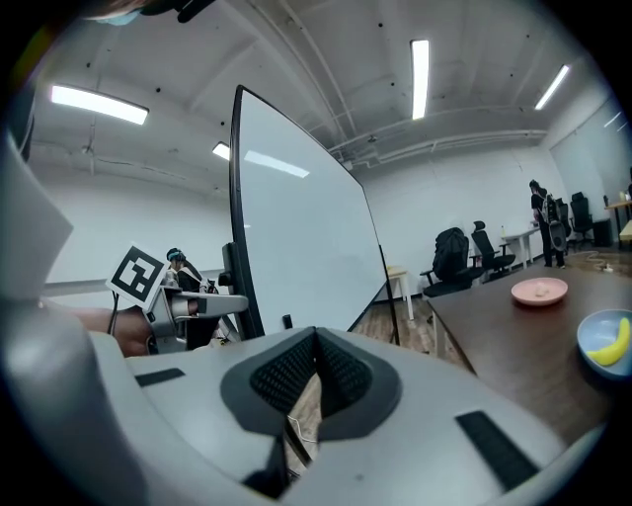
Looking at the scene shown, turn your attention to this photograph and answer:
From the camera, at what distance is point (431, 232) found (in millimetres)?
2660

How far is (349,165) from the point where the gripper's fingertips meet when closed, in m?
3.293

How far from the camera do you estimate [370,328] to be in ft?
7.052

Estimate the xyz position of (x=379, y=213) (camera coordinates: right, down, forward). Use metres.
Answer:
(1.385, -0.891, 3.129)

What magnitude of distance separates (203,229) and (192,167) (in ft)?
4.203

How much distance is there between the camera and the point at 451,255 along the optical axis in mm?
1571

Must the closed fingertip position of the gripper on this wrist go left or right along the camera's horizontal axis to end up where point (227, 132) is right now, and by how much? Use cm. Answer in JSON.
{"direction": "left", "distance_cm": 149.2}

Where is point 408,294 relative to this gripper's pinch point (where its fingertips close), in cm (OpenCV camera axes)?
(138.7, 55.9, 192.0)

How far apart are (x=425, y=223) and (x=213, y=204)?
467.9 cm

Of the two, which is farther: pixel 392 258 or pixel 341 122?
pixel 392 258

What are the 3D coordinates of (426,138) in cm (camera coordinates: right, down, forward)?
(244.3, -259.4, 240.8)

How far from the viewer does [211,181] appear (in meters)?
2.499

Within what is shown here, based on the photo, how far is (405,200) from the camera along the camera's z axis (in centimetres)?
286.7

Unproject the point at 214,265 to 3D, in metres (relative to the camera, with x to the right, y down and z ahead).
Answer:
(-2.153, 0.241, 2.751)

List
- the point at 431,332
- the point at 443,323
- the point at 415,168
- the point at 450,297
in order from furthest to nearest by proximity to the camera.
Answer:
the point at 415,168 → the point at 431,332 → the point at 450,297 → the point at 443,323

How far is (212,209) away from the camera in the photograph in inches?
113.76

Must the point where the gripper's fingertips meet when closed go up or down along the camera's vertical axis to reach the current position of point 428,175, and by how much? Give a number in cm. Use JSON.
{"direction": "up", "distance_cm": 177.5}

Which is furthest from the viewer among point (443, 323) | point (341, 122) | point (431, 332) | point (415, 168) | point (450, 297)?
point (415, 168)

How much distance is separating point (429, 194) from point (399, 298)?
236.5cm

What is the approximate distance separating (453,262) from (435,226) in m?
1.379

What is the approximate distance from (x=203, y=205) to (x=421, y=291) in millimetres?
5050

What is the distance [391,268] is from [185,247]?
4.011 meters

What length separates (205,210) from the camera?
8.976 feet

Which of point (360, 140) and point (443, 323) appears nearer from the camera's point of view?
point (443, 323)

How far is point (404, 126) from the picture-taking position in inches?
91.29

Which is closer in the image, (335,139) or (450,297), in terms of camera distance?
(450,297)

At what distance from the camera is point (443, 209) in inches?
98.85
